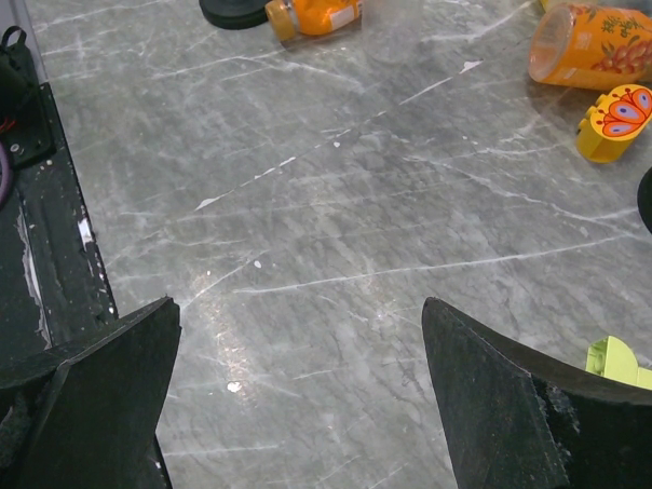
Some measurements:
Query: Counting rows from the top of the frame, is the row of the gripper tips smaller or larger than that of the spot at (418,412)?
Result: Smaller
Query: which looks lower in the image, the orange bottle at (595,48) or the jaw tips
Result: The jaw tips
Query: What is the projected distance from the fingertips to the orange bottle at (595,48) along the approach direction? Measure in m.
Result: About 0.270 metres
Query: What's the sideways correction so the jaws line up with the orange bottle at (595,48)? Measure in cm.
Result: Right by 23.2 centimetres
